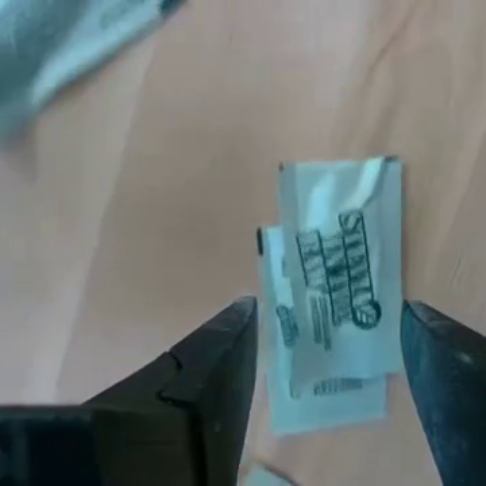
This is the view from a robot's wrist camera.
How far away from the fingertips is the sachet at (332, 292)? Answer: 1.5 cm
